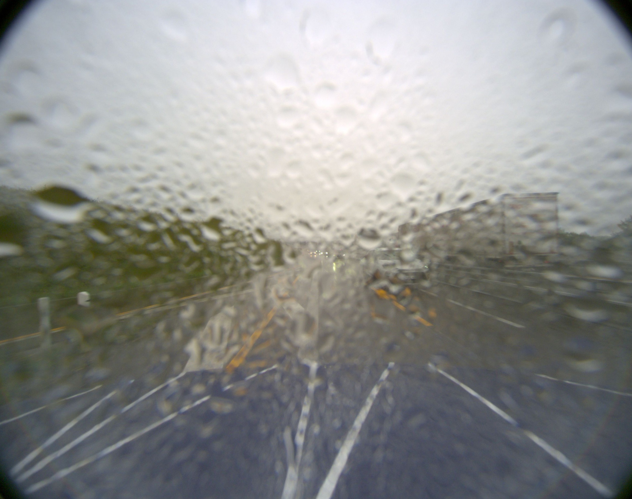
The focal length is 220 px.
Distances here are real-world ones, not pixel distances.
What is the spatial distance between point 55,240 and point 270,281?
13788 millimetres

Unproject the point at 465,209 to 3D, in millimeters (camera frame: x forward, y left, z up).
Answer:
(13172, -8771, 2503)

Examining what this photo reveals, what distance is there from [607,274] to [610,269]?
53 centimetres

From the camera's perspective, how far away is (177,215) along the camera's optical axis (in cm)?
2838

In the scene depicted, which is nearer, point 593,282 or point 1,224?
point 593,282

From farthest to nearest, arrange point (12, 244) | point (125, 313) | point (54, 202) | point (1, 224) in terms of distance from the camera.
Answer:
point (54, 202)
point (1, 224)
point (12, 244)
point (125, 313)

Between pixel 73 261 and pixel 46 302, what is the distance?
20.2ft

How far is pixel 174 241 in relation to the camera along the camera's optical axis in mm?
22081

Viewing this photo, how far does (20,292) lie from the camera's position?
1008 cm

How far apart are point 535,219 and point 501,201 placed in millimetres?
2108

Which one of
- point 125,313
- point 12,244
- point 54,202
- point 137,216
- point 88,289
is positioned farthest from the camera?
point 137,216

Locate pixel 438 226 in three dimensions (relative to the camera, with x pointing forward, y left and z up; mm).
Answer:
(16441, -8942, 1902)

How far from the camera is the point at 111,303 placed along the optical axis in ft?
48.6

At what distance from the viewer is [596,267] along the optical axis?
33.2 feet

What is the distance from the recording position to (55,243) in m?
13.4

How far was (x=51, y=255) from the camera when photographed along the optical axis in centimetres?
1260

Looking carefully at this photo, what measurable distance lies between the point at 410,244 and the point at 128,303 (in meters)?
20.8

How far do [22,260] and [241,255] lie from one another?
20822 mm

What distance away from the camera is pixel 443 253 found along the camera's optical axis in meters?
15.6

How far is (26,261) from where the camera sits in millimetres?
11435

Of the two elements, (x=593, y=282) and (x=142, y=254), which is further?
(x=142, y=254)

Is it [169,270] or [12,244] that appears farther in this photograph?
[169,270]

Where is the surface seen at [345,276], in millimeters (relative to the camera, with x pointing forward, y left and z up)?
(13505, -1746, -1512)
